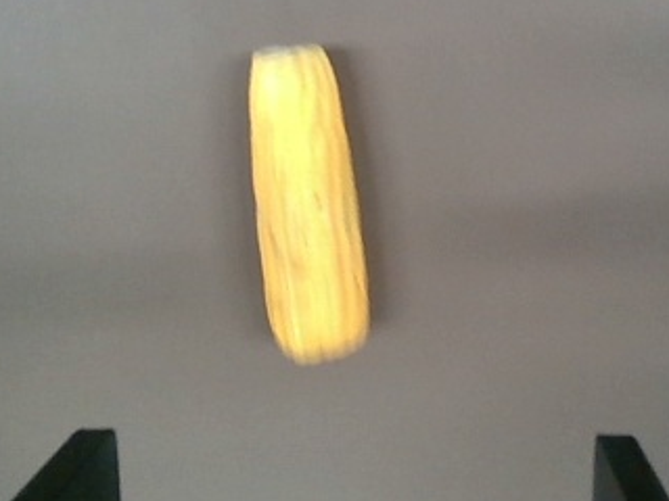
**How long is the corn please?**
15.8 cm

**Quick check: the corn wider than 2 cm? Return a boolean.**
True

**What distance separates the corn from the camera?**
38.4 cm

